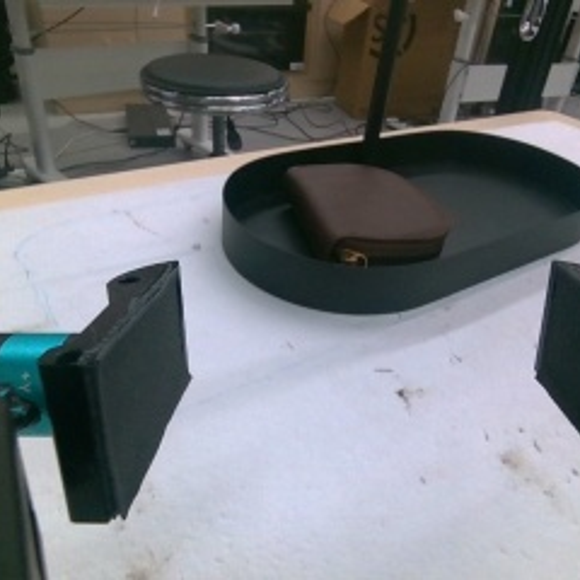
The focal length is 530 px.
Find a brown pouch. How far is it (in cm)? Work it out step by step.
Location: (375, 223)
Edges: (296, 215), (445, 215)
Size in pixels = 445 - 296 = 149 px
Physical size ≈ 9.0 cm
Depth = focal length * physical size / size in pixels = 530 * 9.0 / 149 = 32.0 cm
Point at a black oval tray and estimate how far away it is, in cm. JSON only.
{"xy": [520, 199], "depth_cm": 42.8}
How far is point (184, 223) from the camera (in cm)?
33.8
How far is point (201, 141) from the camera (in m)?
2.001
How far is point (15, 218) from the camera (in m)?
0.323
